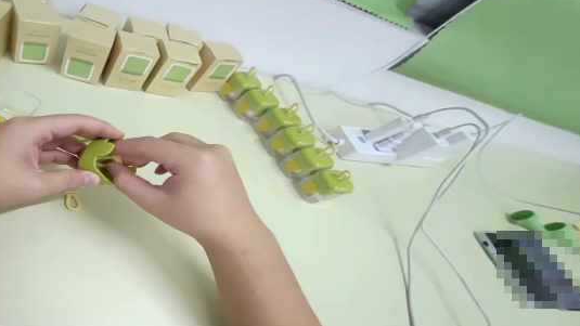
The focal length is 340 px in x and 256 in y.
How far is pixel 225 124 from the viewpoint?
1.769ft

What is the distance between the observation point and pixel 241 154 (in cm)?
51.2

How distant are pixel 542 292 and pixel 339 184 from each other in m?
0.50

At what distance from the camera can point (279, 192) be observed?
0.50 meters

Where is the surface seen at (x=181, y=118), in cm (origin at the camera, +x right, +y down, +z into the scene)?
(-13.2, -8.6, 48.9)

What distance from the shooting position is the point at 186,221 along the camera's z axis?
25.2 cm

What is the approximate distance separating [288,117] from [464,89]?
1.387 ft

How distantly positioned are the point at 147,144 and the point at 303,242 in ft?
0.94

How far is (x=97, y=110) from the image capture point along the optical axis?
1.311ft

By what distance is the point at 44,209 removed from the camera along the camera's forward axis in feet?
0.88

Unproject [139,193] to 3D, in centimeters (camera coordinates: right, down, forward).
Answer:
(-10.2, 2.5, 25.1)

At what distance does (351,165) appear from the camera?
0.66 metres

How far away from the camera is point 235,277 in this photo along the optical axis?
0.26 meters

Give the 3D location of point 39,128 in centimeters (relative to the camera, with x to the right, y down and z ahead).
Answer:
(-15.8, -4.1, 20.7)

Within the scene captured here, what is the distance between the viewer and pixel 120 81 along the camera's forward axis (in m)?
0.45

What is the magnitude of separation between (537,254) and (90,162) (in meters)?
0.81

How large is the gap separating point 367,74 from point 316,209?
39.4 cm
